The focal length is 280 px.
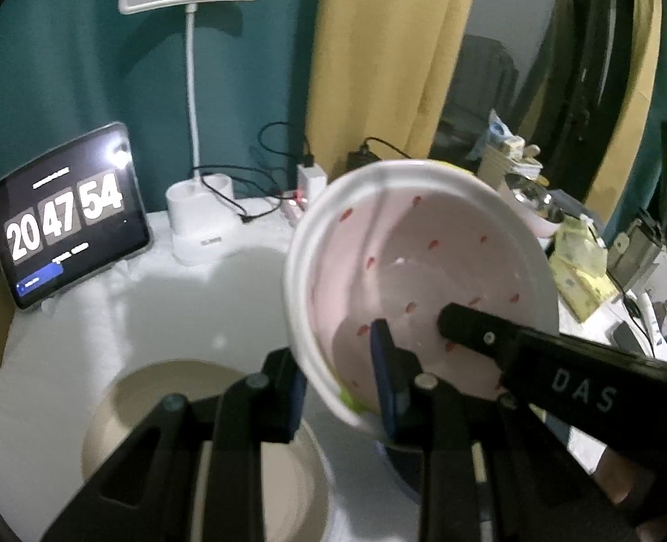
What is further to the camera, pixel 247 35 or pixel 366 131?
pixel 366 131

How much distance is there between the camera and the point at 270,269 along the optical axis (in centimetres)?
33.7

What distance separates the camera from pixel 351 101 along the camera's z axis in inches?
13.43

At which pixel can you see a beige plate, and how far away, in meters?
(143, 393), 0.179 meters

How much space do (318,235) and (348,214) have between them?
0.070 ft

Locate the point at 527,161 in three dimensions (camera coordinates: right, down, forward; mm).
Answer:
(375, -208, 425)

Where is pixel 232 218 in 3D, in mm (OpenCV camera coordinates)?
(-141, -71, 371)

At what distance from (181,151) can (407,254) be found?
0.335 metres

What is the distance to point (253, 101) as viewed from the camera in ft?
1.082

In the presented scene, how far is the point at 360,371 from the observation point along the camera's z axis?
124mm

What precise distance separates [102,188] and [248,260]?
0.226 m

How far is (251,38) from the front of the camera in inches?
10.15

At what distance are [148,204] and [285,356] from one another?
15.95 inches

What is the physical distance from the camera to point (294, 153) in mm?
424

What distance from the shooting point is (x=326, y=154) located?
0.402 meters

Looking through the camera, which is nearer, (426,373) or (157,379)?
(426,373)

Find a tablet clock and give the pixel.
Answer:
(65, 217)

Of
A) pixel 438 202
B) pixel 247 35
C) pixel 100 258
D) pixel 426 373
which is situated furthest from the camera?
pixel 100 258

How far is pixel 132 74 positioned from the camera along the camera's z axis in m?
0.220
